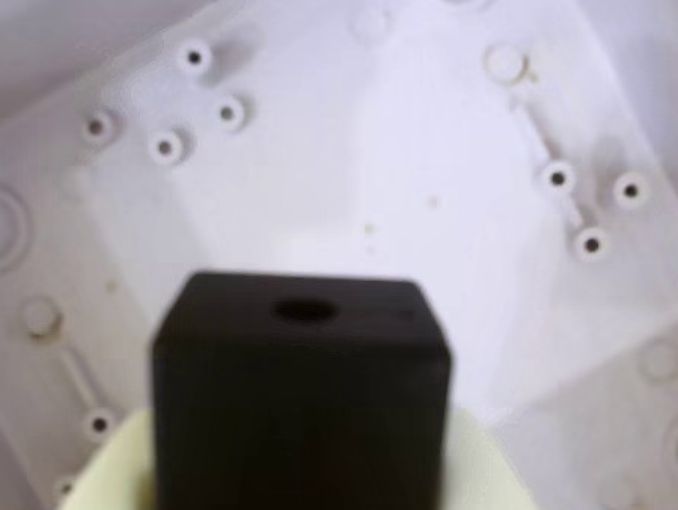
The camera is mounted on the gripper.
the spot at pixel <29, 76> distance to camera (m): 0.18
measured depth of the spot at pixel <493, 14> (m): 0.19
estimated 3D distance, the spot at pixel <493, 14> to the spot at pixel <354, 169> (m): 0.03
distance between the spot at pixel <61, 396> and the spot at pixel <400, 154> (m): 0.06
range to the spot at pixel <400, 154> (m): 0.19
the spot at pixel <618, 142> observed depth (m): 0.18
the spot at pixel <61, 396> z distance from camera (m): 0.19
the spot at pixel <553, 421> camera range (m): 0.19
